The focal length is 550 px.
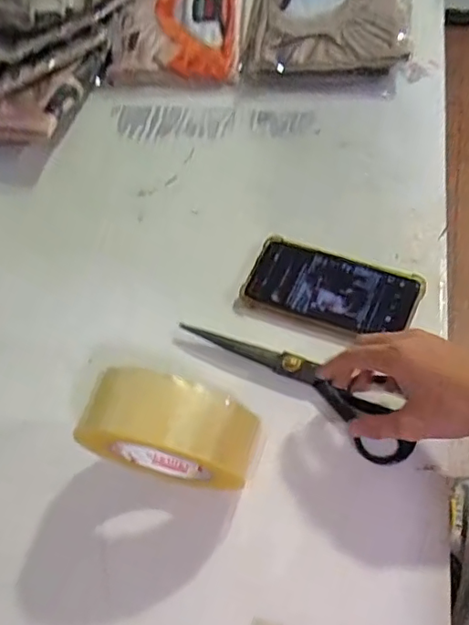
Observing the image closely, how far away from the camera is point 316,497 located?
43.4 cm

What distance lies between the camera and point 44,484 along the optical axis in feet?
1.618

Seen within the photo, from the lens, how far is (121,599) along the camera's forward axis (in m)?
0.430

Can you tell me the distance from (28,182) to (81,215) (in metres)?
0.067

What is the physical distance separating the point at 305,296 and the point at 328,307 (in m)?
0.026

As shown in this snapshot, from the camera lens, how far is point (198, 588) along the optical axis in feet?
1.381

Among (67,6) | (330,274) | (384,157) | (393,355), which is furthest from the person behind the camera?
(67,6)

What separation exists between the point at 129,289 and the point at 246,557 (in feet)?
0.995

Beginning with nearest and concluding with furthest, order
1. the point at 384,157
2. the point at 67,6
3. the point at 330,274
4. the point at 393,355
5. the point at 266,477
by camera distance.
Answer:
the point at 393,355, the point at 266,477, the point at 330,274, the point at 384,157, the point at 67,6

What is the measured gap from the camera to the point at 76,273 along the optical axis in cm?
62.8

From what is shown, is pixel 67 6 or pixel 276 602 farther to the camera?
pixel 67 6

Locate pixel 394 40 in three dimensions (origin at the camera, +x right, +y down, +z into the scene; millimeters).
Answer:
(179, -289, 650)

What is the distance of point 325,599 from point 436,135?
0.497 m

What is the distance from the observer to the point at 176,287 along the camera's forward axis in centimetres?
58.7

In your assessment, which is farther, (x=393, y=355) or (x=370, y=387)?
(x=370, y=387)

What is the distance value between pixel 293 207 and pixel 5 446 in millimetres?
366

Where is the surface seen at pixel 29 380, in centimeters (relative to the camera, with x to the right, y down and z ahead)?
(-19.6, 7.2, 57.4)

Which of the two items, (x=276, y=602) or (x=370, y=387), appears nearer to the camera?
(x=276, y=602)

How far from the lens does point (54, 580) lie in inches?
17.72

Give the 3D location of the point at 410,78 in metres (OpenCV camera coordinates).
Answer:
(0.203, -0.259, 0.664)

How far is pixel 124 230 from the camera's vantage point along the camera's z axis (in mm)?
639

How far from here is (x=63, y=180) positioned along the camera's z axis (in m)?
0.664

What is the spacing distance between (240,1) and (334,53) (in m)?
0.158
